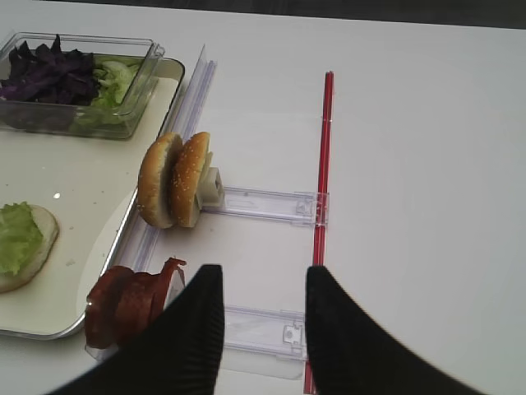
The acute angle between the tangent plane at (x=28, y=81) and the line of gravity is 81°.
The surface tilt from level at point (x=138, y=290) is 16°.
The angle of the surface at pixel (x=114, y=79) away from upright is 72°.
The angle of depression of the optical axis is 54°.
